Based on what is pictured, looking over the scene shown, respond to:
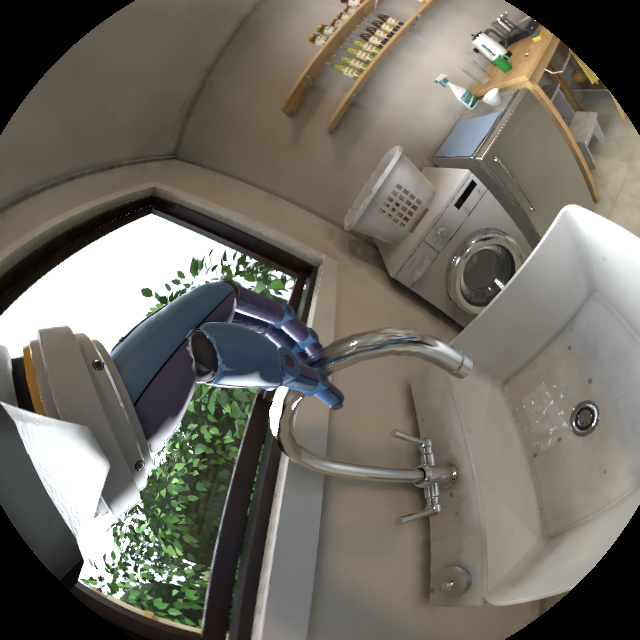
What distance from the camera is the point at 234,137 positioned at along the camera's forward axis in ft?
3.348

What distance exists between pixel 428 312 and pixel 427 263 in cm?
32.4

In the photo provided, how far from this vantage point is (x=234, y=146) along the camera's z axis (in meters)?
1.061

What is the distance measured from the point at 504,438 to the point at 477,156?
3.207ft

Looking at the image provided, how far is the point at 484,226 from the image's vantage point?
729mm

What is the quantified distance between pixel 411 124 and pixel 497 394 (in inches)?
57.56

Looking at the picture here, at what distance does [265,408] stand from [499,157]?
1.160m

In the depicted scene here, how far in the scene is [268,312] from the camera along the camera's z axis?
15.4 cm

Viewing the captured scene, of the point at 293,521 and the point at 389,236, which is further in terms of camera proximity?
the point at 389,236

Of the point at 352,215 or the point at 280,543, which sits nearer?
the point at 280,543

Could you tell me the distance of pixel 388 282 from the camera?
106.2 cm

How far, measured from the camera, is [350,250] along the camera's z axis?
1124 millimetres

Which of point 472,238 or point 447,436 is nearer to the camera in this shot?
point 447,436

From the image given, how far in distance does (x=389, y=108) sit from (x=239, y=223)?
3.791 feet

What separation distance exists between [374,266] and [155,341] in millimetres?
1164

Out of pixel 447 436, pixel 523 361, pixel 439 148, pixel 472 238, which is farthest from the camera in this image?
pixel 439 148

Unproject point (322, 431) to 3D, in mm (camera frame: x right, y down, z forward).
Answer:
(4, 180, 328)

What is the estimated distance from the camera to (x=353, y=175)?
3.812 ft

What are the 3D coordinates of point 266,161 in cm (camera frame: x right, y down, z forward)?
(-33.9, -100.3, 113.3)

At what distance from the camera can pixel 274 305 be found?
0.159m

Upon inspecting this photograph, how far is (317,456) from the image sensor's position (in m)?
0.228

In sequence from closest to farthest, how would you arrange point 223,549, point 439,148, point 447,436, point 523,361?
point 223,549 → point 447,436 → point 523,361 → point 439,148

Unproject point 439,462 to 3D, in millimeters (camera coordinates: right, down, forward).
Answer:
(232, 277, 327)
